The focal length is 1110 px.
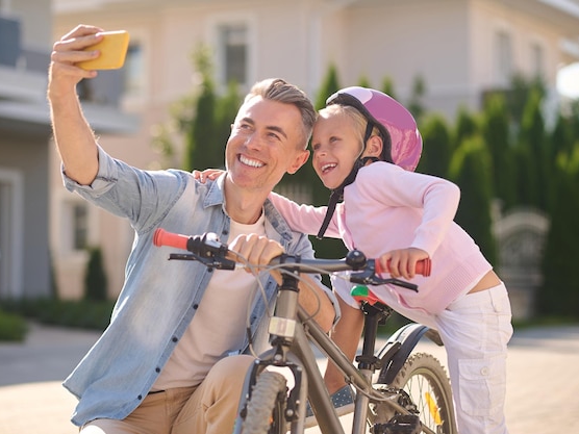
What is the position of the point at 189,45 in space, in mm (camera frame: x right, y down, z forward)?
(-2458, -4203, 27089)

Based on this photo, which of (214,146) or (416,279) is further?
(214,146)

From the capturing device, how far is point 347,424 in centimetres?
532

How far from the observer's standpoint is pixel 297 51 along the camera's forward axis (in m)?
25.7

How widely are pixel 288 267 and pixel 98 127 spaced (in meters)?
16.4

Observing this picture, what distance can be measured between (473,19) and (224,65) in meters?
6.06

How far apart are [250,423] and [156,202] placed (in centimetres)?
120

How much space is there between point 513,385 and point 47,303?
10.7m

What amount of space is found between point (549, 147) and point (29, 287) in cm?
1176

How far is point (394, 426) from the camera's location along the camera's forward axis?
419 cm

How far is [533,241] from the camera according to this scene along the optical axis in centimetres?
2093

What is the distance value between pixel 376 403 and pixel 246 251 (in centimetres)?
120

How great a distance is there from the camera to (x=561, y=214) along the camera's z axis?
2045cm

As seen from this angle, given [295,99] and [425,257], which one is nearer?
[425,257]

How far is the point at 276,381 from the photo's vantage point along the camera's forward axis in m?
3.21

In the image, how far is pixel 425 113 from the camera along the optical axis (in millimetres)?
24287

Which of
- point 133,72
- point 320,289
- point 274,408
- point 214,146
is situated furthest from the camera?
point 133,72

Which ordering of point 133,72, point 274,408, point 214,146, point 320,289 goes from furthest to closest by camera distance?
point 133,72 > point 214,146 > point 320,289 > point 274,408

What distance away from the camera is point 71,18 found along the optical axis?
28.7 metres

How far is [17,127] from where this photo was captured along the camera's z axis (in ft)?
62.1

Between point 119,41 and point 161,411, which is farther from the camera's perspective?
point 161,411

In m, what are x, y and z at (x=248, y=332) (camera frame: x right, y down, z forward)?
(-0.13, 0.37, 3.51)

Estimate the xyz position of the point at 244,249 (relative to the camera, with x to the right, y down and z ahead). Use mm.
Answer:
(-134, 96, 3283)
